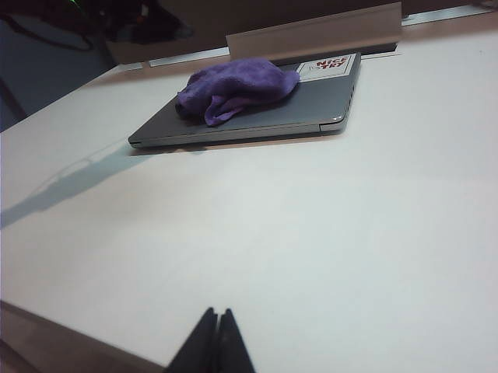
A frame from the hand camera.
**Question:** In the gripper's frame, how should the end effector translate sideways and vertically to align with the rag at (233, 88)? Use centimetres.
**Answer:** left by 2.7 cm, down by 5.8 cm

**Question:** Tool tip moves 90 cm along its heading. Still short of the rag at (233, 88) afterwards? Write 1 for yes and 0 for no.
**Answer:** 0

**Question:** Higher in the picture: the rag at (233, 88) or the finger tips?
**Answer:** the rag at (233, 88)

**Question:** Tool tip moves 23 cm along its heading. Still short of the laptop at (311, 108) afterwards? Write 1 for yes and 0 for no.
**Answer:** 1

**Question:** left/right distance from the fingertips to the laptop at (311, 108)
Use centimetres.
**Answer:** right by 7.6 cm

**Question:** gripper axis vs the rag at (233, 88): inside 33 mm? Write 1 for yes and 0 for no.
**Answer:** 0

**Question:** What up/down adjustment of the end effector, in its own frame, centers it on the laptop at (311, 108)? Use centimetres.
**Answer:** down by 7.1 cm

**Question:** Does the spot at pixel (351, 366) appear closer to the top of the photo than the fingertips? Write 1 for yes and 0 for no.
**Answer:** 0

